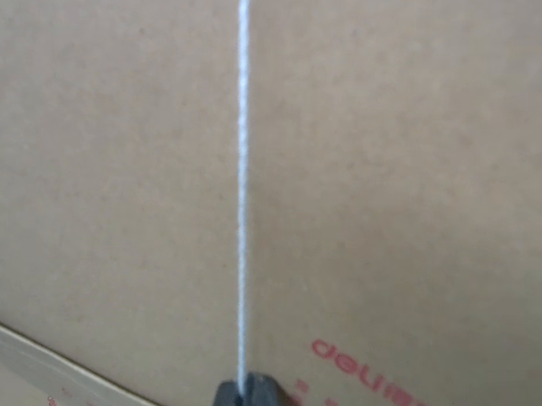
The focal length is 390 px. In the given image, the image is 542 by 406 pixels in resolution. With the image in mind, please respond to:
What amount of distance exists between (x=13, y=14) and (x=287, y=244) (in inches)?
2.61

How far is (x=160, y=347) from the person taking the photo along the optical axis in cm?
10.3

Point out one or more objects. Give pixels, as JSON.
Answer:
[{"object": "white string", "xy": [243, 134]}]

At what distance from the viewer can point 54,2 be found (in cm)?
6.5

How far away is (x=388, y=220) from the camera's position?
0.064 m

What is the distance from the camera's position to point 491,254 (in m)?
0.061

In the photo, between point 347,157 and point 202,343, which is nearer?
point 347,157

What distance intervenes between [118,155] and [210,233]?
0.079 ft

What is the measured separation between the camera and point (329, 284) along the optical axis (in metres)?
0.074

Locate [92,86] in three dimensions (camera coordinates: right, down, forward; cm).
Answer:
(-3.4, -2.1, 7.1)

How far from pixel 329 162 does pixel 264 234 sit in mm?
19

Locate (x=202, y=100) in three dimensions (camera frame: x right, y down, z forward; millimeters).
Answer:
(-12, -17, 65)

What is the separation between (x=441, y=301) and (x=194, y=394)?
7.2 cm

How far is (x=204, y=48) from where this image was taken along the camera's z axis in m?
0.060

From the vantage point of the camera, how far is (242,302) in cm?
8.4

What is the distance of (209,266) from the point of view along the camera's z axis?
0.272 feet
